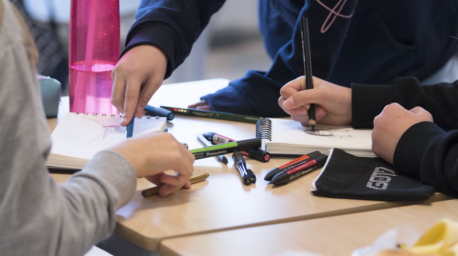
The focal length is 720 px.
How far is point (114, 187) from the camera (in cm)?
81.9
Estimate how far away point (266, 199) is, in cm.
90.7
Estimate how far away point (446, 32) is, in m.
1.356
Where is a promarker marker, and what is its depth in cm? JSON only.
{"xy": [225, 148], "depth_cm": 102.1}
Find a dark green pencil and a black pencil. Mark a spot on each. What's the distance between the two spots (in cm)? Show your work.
Dark green pencil: pixel (213, 114), depth: about 124.7 cm
Black pencil: pixel (308, 66), depth: about 114.3 cm
Difference across the image: about 16.9 cm
Depth difference = 124.7 - 114.3 = 10.4 cm
Straight-line distance = sqrt(difference across the image^2 + depth difference^2) = sqrt(16.9^2 + 10.4^2) = 19.8 cm
